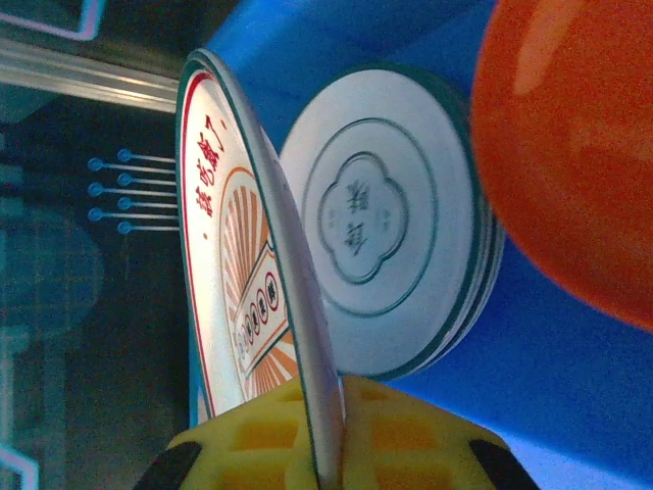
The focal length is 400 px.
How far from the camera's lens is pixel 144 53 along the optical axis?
0.525 metres

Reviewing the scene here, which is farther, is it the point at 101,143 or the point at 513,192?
the point at 101,143

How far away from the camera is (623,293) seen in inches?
4.71

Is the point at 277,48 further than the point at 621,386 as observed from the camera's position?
Yes

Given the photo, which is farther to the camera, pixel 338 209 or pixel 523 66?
pixel 338 209

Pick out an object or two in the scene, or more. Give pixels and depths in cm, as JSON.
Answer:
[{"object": "orange plate", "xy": [571, 143], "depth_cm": 13.9}]

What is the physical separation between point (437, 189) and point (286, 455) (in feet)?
0.496

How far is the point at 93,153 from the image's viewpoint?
57.2cm

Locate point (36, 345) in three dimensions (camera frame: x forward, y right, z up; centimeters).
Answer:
(53.6, -39.6, -13.1)

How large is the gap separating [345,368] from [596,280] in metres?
0.152

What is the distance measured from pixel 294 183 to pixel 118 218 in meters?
0.421

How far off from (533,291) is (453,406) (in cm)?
7.9

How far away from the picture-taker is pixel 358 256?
0.235m

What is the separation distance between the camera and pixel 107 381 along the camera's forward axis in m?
0.588

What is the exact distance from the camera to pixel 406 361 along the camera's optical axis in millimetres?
200

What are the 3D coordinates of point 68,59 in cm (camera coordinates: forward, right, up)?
(52.6, -34.5, 25.2)

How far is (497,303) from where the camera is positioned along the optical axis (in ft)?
0.635

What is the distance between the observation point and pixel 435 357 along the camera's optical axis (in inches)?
7.71
